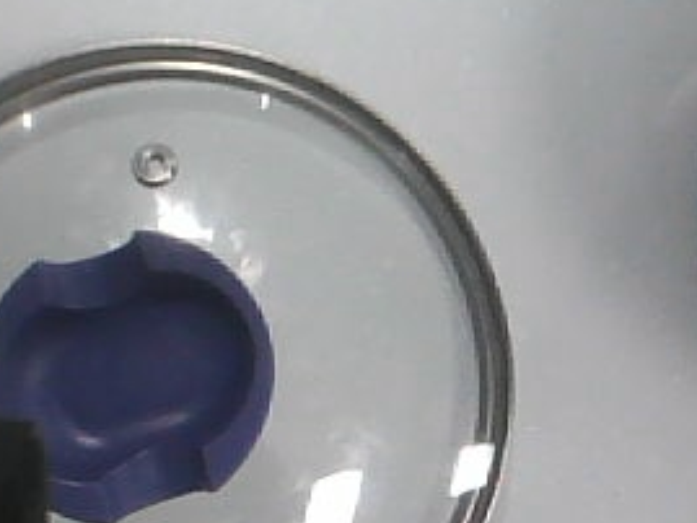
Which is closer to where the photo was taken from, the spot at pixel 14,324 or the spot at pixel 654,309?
The spot at pixel 14,324
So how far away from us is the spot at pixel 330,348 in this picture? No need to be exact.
33 cm
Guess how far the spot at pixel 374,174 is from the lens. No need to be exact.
33 cm
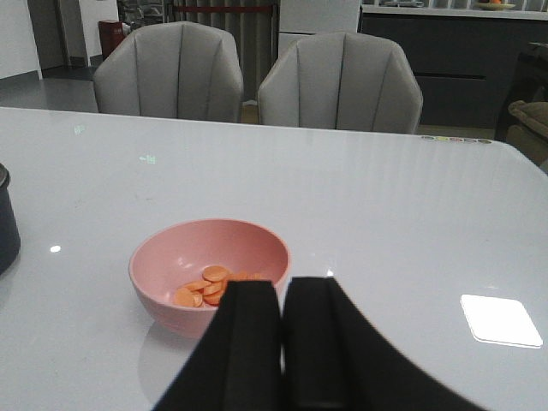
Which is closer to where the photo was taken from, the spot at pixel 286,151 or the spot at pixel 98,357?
The spot at pixel 98,357
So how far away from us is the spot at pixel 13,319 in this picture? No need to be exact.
37 cm
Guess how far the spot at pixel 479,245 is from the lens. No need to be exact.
51 cm
